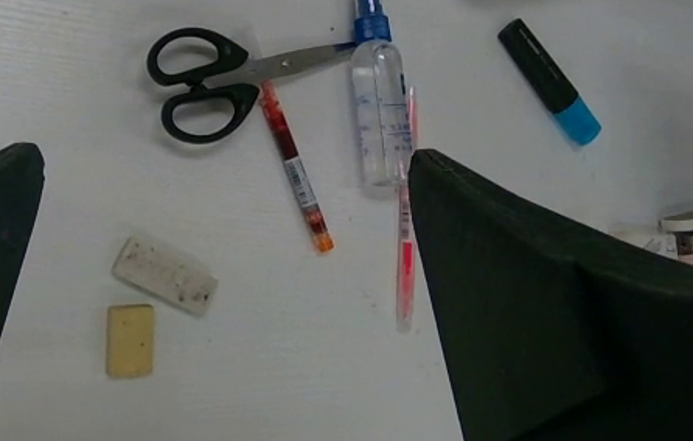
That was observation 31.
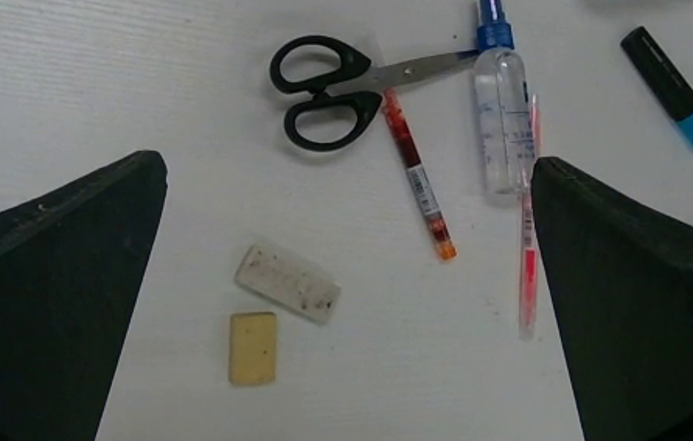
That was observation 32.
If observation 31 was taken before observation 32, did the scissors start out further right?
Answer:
no
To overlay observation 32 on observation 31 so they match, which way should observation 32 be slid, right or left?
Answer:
left
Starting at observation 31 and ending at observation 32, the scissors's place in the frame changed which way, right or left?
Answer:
right
